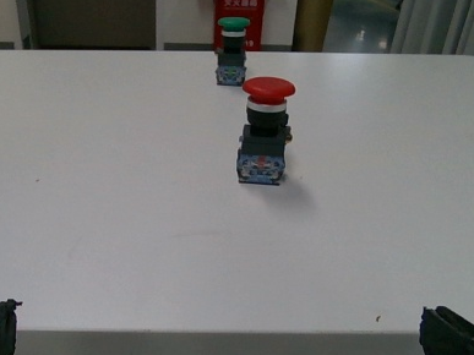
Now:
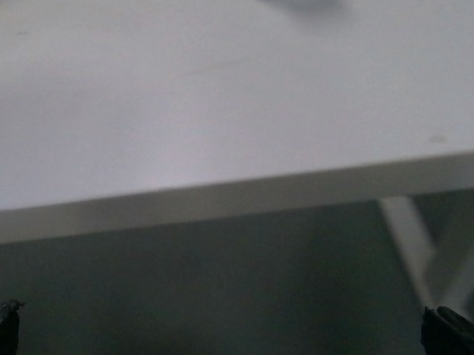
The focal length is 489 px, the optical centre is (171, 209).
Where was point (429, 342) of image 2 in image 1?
on the gripper
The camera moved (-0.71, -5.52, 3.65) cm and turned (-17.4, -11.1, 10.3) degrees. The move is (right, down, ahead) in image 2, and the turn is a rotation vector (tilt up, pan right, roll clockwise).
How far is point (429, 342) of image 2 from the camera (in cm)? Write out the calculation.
Same point in image 1: it moves with the camera, so can't triangulate
Depth by eye ≈ 9.7 cm
